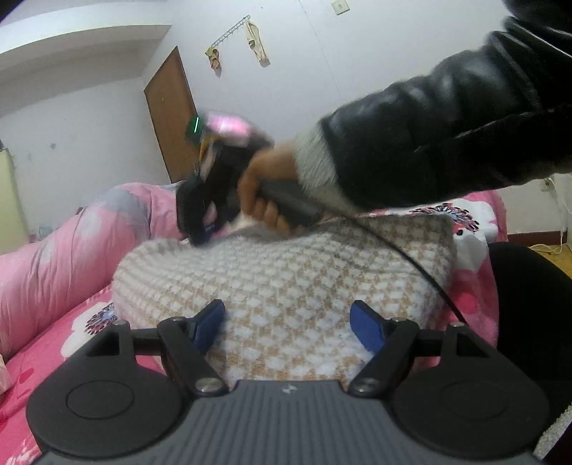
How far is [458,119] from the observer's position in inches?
5.79

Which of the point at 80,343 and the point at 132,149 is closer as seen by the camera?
the point at 80,343

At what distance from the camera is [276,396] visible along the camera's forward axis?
57mm

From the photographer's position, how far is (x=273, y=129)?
1.666 m

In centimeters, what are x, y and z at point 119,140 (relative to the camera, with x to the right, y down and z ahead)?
(-182.1, -111.7, 232.8)

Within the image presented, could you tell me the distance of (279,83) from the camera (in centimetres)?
147.9

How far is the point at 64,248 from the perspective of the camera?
529mm

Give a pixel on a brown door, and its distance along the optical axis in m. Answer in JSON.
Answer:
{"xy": [172, 114], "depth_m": 2.286}

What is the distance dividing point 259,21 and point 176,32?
1138mm

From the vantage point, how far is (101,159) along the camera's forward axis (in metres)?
2.189

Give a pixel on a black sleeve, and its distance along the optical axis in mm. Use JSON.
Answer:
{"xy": [447, 143], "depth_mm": 160}

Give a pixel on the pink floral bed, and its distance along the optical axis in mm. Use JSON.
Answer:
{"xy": [89, 329], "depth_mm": 385}

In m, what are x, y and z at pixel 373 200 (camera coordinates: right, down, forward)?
(0.072, -0.035, 0.212)

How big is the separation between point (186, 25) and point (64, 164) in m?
1.787

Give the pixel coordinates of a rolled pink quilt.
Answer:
(54, 258)

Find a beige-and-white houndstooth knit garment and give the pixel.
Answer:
(286, 279)

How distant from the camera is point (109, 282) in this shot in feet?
2.070

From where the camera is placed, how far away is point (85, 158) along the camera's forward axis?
80.85 inches

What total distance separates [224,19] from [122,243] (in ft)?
6.170

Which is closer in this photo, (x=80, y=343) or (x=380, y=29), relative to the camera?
(x=80, y=343)

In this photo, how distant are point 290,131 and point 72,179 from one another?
2187 millimetres

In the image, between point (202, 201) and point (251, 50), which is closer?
point (202, 201)

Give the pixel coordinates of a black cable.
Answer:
(411,261)
